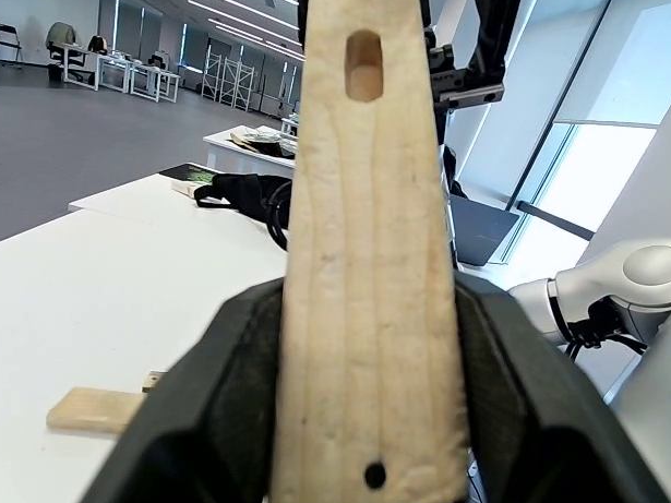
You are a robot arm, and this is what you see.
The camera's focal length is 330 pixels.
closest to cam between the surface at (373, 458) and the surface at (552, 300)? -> The surface at (373, 458).
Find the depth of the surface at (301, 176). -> 3.4 inches.
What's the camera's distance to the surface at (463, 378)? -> 2.7 inches.
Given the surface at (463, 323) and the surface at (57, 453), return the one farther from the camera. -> The surface at (57, 453).
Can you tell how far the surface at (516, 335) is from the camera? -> 2.3 inches.
